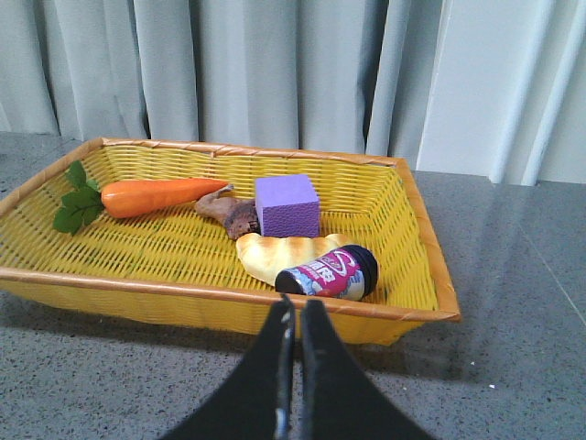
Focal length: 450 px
the point at 472,27 depth value	61.2 cm.
camera proximity the point at 281,83 vs the point at 174,250	The point at 174,250.
the point at 509,327 distance from viewpoint	40.6 cm.
